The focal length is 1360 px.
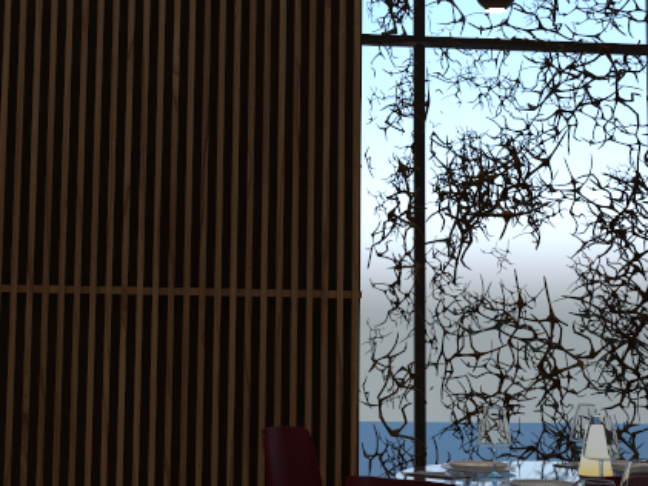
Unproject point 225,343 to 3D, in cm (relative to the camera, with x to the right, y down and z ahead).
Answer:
(-50, 51, 699)

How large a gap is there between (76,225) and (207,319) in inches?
32.3

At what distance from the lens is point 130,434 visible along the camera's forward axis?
689 cm

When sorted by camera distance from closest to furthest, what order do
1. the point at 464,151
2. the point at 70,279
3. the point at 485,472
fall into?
the point at 485,472 < the point at 70,279 < the point at 464,151

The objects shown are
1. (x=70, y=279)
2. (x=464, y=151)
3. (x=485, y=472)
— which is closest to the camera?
(x=485, y=472)

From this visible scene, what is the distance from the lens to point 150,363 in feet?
22.7

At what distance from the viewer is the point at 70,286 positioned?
6843 millimetres

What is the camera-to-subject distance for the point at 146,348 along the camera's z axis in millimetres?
6925

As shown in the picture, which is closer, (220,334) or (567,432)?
(220,334)

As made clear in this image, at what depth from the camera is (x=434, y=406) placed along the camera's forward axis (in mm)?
7552

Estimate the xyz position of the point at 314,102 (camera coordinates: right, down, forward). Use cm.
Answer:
(-5, -73, 707)

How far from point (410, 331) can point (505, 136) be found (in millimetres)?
1193

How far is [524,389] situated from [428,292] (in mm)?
751

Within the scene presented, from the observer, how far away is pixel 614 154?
7.79m

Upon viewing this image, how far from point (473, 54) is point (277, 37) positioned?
4.03ft

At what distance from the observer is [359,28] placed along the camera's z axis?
7132mm

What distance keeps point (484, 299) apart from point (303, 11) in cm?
179

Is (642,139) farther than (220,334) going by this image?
Yes

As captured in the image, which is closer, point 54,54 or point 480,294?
point 54,54

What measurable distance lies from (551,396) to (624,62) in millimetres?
1874

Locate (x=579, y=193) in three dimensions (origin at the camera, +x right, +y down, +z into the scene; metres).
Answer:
(1.44, -0.28, 7.75)

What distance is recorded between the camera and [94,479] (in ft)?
22.5

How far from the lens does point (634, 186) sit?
726 centimetres
